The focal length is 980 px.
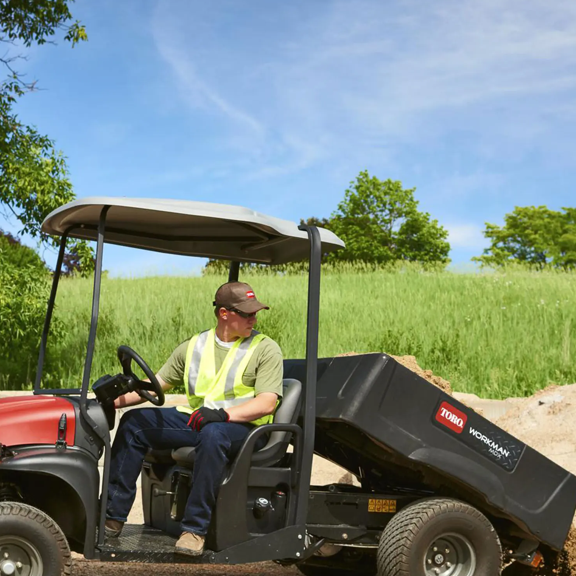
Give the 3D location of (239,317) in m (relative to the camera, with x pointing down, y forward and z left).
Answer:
(0.17, 5.58, 0.28)

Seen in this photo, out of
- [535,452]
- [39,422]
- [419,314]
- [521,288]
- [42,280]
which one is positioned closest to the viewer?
[39,422]

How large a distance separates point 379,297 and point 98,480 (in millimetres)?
15395

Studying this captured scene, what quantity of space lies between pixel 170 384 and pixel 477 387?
28.5 ft

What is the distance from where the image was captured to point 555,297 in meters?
20.0

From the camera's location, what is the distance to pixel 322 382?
5736mm

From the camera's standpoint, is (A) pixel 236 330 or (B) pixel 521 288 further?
(B) pixel 521 288

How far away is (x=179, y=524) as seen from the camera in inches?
213

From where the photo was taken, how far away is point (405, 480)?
6.15 metres

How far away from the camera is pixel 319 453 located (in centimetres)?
617

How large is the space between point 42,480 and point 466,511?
2437 mm

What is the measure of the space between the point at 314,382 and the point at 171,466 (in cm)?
97

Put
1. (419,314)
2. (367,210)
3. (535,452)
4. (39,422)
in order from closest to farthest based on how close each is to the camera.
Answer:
(39,422)
(535,452)
(419,314)
(367,210)

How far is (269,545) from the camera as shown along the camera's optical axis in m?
5.28

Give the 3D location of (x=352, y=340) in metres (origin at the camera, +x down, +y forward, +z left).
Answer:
(0.86, 16.15, -1.06)

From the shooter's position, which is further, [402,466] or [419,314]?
[419,314]

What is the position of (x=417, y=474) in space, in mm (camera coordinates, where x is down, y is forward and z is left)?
(1144, 5997, -796)

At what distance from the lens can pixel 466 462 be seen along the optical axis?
575 cm

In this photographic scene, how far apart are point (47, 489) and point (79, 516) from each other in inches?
9.6

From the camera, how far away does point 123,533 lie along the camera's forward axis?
5.39 m

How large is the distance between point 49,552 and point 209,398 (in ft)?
4.00

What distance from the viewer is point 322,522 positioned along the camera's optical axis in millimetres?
5724
